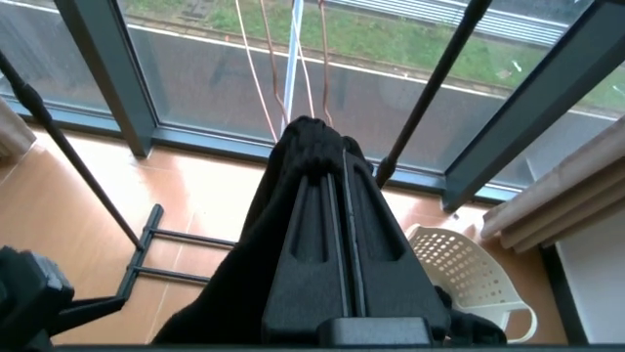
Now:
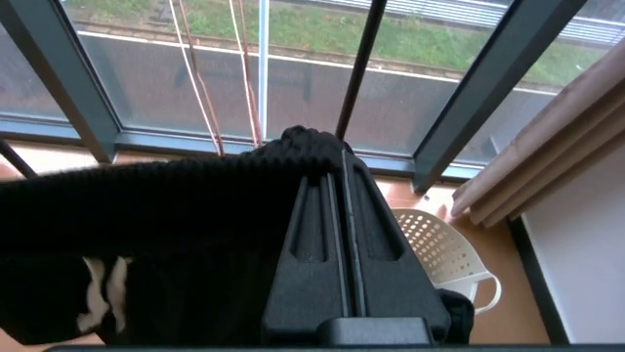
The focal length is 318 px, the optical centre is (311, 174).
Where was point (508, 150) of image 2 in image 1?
[549, 176]
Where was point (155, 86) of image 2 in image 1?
[196, 85]
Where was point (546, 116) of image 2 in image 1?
[598, 145]
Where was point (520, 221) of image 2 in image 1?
[554, 250]
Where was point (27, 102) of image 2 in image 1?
[73, 91]
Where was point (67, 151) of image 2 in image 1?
[107, 142]
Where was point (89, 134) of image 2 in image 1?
[128, 127]
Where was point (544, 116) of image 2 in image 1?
[595, 145]
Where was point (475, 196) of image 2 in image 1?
[508, 219]
